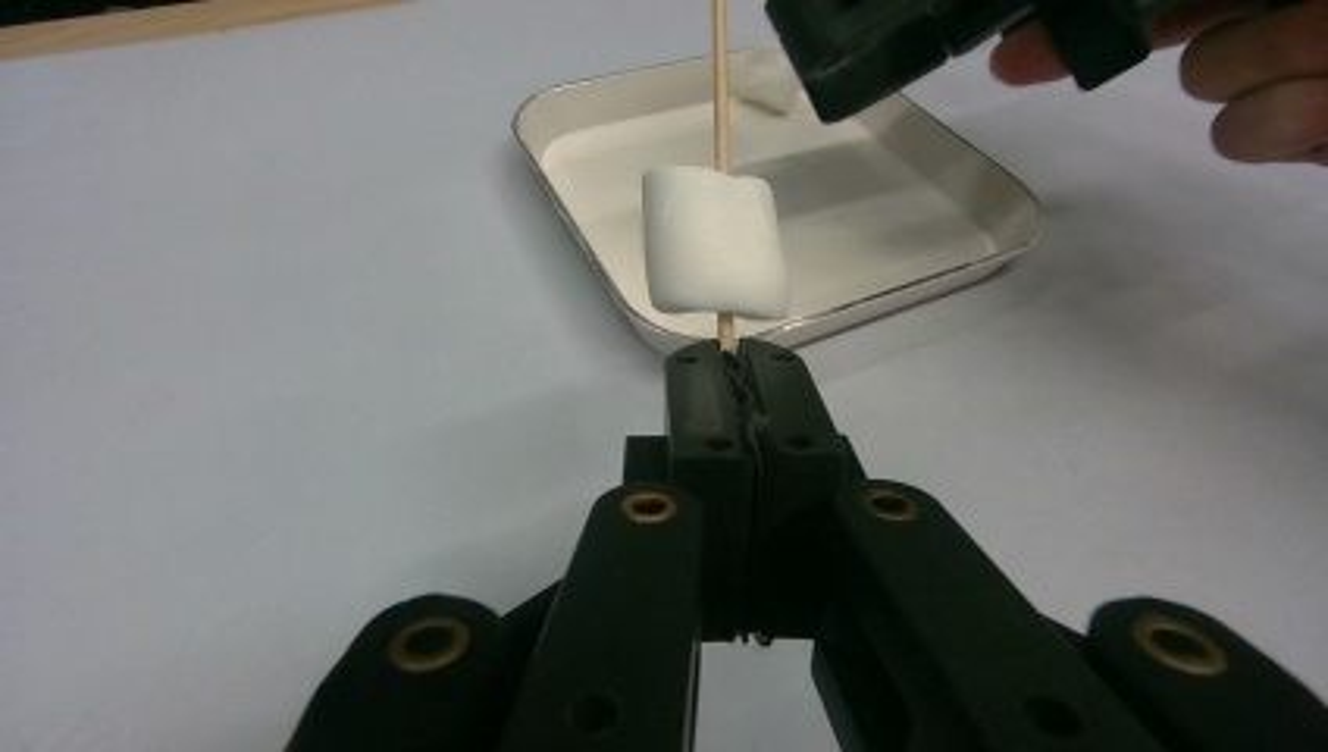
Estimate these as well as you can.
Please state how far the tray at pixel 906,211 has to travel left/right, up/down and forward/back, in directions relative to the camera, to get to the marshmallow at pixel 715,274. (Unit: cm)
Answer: left: 8.0 / down: 4.1 / back: 12.1
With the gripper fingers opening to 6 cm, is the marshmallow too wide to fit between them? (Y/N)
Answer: N
